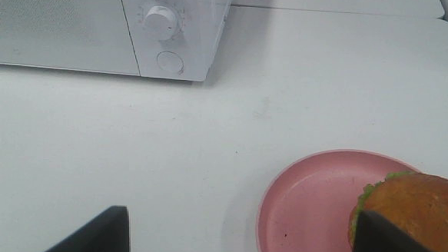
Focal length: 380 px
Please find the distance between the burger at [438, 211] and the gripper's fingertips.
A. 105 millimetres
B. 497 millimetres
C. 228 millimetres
C
